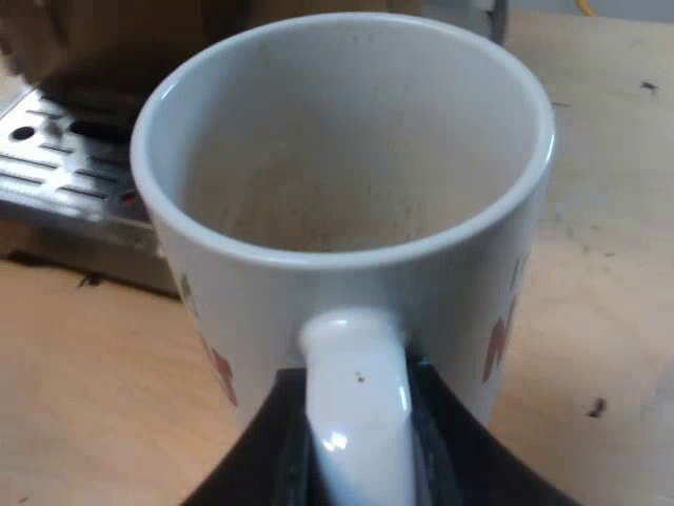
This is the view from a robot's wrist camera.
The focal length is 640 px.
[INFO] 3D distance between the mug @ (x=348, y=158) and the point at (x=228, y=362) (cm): 6.9
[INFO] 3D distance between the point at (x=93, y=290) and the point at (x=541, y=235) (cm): 29.6
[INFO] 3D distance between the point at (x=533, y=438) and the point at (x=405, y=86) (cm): 23.3
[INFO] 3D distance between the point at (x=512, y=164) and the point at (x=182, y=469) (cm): 26.4
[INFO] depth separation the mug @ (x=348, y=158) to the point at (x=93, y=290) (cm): 24.7
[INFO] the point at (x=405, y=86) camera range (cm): 15.8
